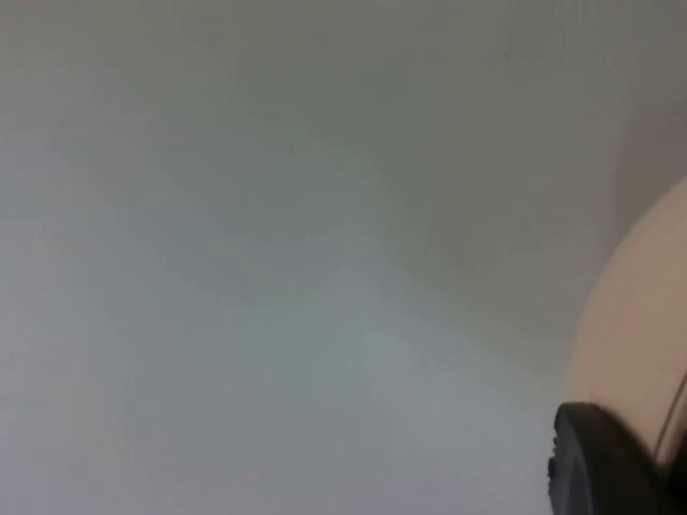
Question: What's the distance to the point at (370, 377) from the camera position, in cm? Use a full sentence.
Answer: The range from the camera to the point at (370, 377) is 22.5 cm.

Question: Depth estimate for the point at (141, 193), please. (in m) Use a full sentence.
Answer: From the lens, the point at (141, 193) is about 0.203 m away.

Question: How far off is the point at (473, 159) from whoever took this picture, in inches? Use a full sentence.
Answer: From the viewpoint of this photo, the point at (473, 159) is 8.2 in away.

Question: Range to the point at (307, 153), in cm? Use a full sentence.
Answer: The depth of the point at (307, 153) is 20.4 cm.

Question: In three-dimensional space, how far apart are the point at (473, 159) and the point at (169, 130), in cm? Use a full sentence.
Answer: The distance from the point at (473, 159) to the point at (169, 130) is 9.4 cm.

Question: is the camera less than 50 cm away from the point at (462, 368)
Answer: yes

